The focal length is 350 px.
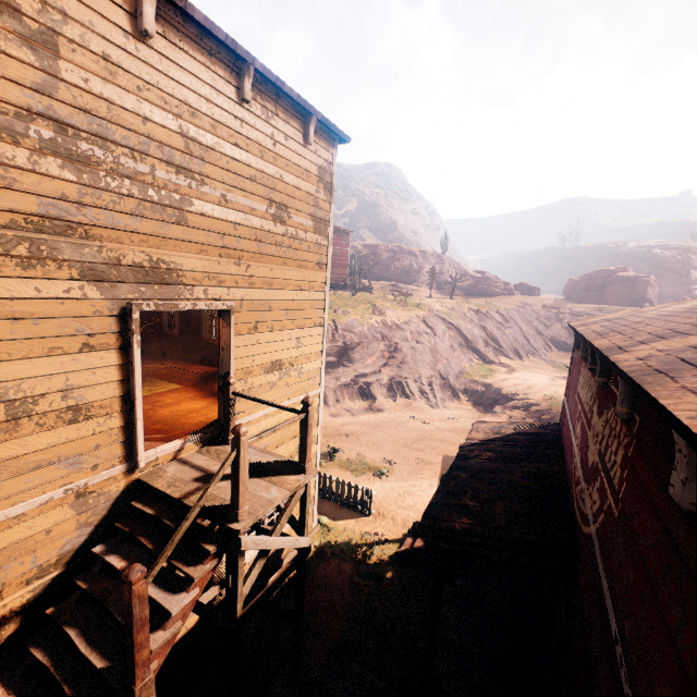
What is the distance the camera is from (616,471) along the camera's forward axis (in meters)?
3.62

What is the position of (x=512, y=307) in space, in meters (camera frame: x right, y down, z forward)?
(19.69, -4.91, 41.88)

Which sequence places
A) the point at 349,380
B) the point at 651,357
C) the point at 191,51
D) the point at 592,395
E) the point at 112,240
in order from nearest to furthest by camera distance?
the point at 651,357 < the point at 112,240 < the point at 191,51 < the point at 592,395 < the point at 349,380

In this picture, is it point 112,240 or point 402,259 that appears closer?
point 112,240

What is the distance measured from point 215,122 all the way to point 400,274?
52615 mm

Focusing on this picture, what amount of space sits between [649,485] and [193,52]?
7180mm

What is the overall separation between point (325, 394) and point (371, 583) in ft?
47.6

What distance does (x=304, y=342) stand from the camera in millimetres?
8164

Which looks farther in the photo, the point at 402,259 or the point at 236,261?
the point at 402,259

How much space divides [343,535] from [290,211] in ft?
31.0

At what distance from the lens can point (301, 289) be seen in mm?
7758

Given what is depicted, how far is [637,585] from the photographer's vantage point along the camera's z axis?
8.43 feet

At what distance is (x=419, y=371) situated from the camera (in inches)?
1033

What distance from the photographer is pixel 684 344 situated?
10.5ft

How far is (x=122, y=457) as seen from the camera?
481 centimetres

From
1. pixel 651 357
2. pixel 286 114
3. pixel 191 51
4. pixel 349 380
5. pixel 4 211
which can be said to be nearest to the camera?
pixel 651 357

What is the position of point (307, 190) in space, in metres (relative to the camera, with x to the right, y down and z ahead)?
(-0.88, -3.40, 7.47)

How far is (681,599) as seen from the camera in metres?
1.93

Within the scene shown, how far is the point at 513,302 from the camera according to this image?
4419 centimetres

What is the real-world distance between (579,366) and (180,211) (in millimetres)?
8367

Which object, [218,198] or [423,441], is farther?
[423,441]

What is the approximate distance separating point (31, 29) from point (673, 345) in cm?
691

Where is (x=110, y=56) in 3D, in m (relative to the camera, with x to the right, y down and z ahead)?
(-2.74, -3.37, 4.02)
